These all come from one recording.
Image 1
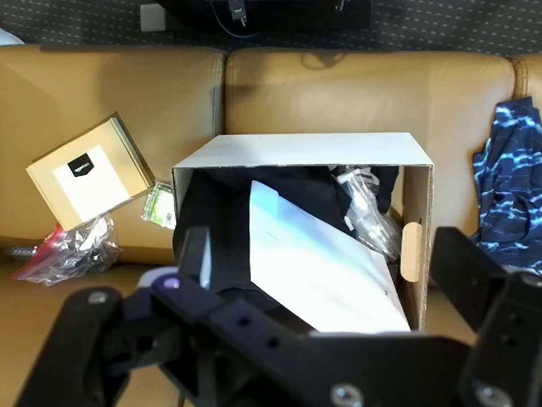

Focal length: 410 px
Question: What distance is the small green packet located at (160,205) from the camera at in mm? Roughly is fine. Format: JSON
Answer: {"answer_mm": 902}

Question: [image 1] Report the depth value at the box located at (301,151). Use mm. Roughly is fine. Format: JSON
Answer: {"answer_mm": 707}

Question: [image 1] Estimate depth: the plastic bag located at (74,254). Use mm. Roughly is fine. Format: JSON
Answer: {"answer_mm": 946}

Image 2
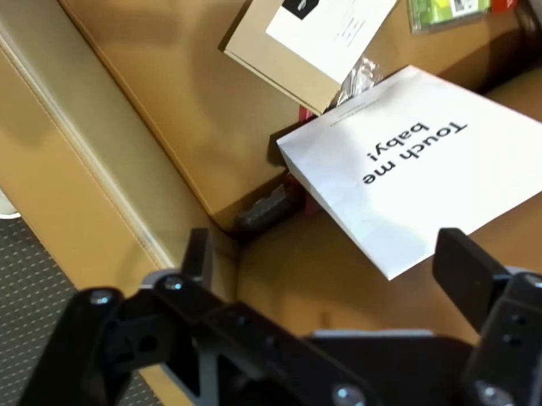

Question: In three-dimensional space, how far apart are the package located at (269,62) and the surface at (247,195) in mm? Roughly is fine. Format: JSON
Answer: {"answer_mm": 209}

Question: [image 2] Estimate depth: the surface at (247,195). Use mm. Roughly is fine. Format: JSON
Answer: {"answer_mm": 668}

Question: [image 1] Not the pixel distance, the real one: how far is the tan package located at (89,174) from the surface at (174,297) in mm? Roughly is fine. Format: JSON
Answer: {"answer_mm": 852}

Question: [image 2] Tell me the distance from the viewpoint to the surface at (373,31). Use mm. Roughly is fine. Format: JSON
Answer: {"answer_mm": 574}

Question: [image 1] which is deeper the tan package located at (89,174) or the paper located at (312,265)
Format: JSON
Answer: {"answer": "tan package"}

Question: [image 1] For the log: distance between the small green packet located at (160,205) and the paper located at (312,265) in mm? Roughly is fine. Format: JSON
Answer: {"answer_mm": 435}

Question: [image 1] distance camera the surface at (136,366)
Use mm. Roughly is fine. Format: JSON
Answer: {"answer_mm": 112}

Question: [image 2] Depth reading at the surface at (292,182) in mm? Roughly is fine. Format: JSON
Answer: {"answer_mm": 649}

